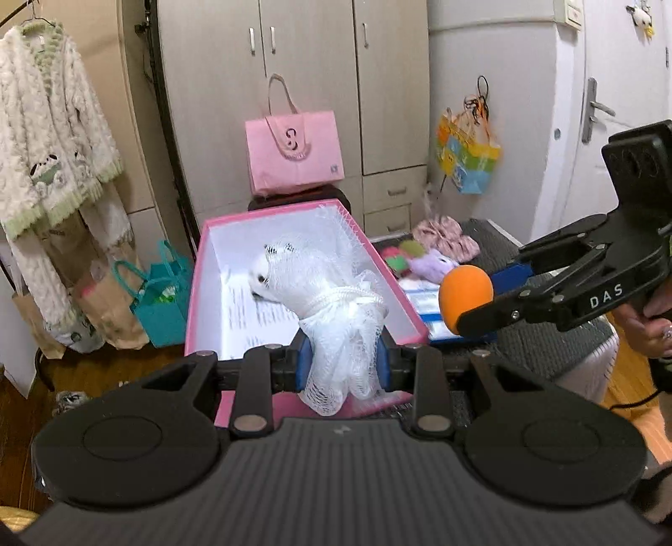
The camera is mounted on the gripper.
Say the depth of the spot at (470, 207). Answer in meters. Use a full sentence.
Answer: Seen from the camera, the spot at (470, 207) lies at a depth of 1.182 meters.
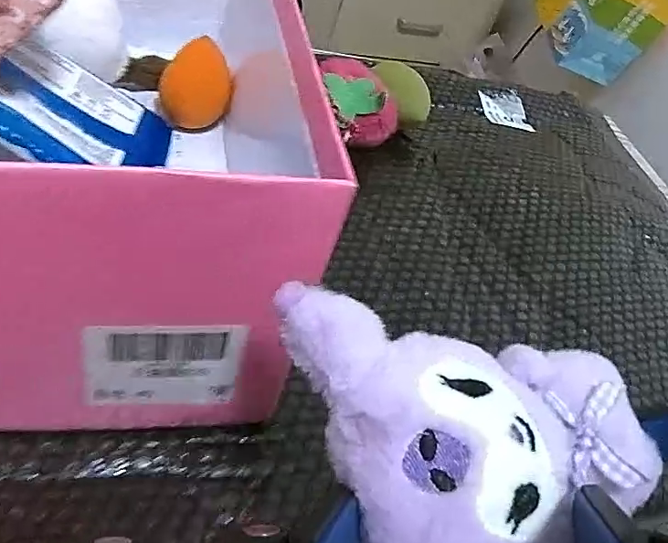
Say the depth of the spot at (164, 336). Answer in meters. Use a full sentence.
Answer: Seen from the camera, the spot at (164, 336) lies at a depth of 0.198 meters.
